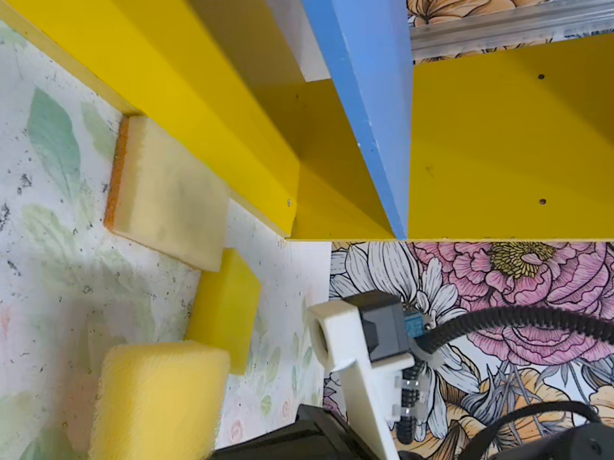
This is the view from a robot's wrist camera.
closer to camera: the point at (584,79) or the point at (461,401)? Return JSON.
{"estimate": "point at (584,79)"}

Has the point at (579,59) got more than 35 in of space between it and the camera? Return JSON.
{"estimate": false}

Need the closer of the point at (173,270) and the point at (364,208) to the camera. Return JSON.
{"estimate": "point at (173,270)"}

is the camera less than 38 in away from the point at (246,123)
Return JSON.
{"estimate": true}

What's the camera's distance to the point at (50,418) (inches)? Return JSON.
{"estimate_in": 8.1}

